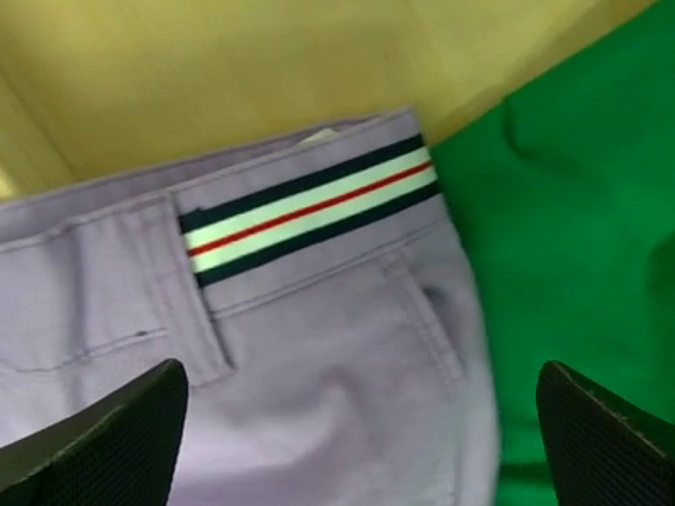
### From where this photo was taken, how far away is the spot at (x=472, y=386)?
(A) 30.3 centimetres
(B) 13.6 centimetres
(C) 9.1 centimetres
(D) 20.3 centimetres
(D)

### How far back from the lens is the spot at (x=63, y=427)?
(A) 6.7 centimetres
(B) 10.6 centimetres
(C) 16.9 centimetres
(B)

### the depth at the spot at (x=394, y=119)?
(A) 12.7 centimetres
(B) 8.2 centimetres
(C) 19.6 centimetres
(D) 30.4 centimetres
(C)

### Is the spot at (x=65, y=459) or the spot at (x=234, y=218) the nearer one?
(A) the spot at (x=65, y=459)
(B) the spot at (x=234, y=218)
(A)

### How far away does the spot at (x=558, y=9) sit from the point where this was shot?
(A) 92.2 centimetres
(B) 22.5 centimetres
(C) 57.6 centimetres
(D) 36.0 centimetres
(B)

